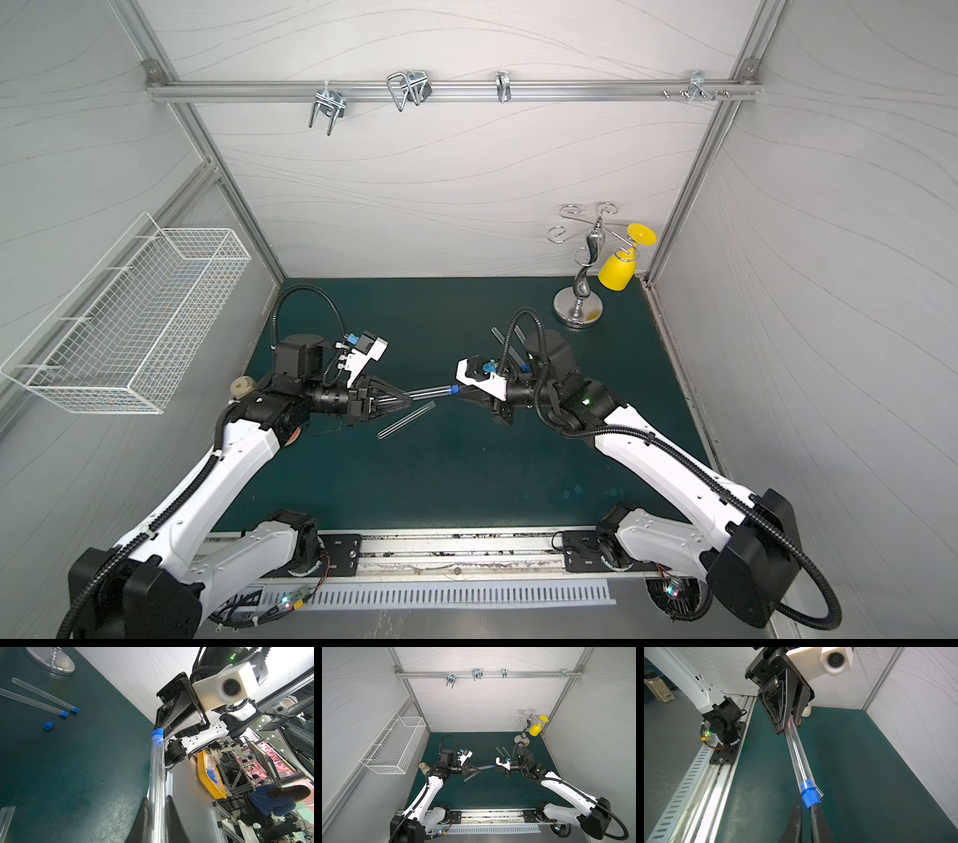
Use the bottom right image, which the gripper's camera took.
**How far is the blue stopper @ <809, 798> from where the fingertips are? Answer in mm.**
11 mm

